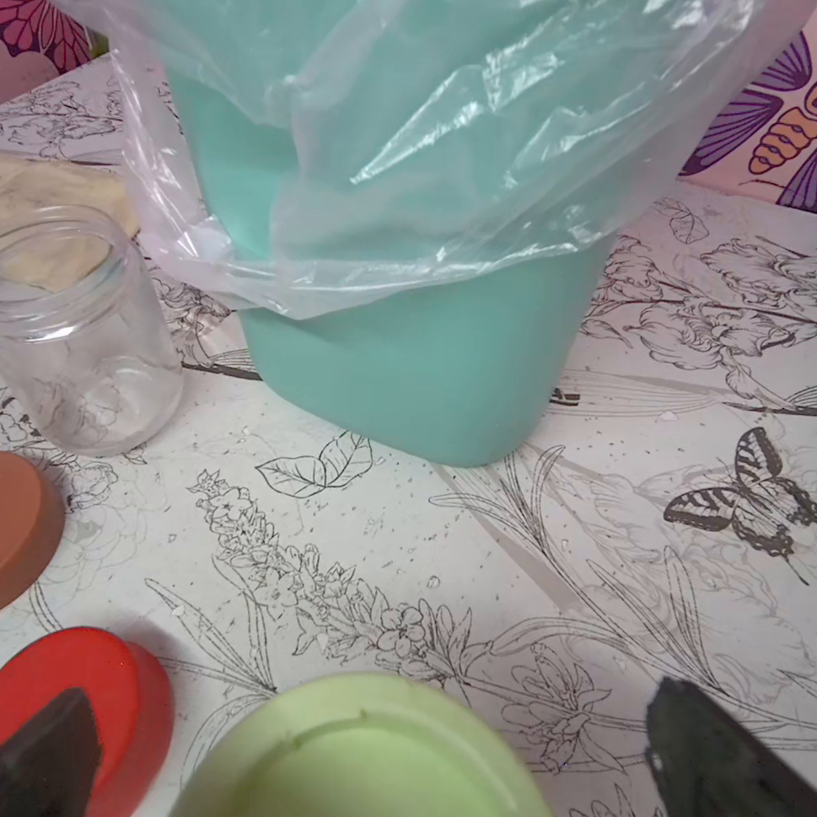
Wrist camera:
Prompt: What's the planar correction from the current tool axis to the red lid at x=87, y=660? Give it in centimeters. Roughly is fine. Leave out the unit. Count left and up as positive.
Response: (12, -10)

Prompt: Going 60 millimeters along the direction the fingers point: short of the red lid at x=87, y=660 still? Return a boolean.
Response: True

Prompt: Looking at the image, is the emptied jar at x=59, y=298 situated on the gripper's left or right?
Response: left

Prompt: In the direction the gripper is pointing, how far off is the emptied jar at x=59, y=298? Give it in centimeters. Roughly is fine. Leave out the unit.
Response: 18

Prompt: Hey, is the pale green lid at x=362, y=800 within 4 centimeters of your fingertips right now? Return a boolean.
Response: True

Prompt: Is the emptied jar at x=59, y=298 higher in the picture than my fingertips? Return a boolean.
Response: True

